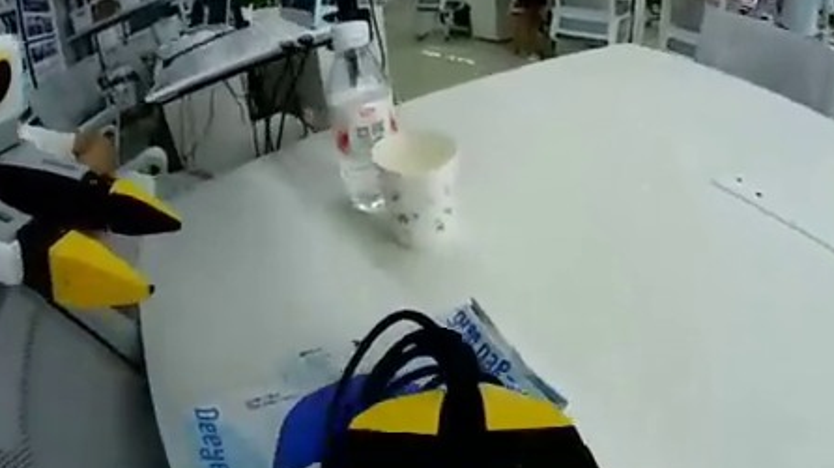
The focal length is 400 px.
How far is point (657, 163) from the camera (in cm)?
43.2
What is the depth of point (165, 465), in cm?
17.3
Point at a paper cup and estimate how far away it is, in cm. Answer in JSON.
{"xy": [414, 193], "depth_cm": 29.3}
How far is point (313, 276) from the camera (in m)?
0.314
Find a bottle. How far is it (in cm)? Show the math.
Pixel: (359, 87)
Edge pixels: (332, 121), (393, 109)
Size in the image = sqrt((393 - 332)**2 + (121 - 109)**2) = 62 px
Real size ~ 5.3 cm
Depth = focal length * real size / size in the image = 400 * 5.3 / 62 = 34.2 cm
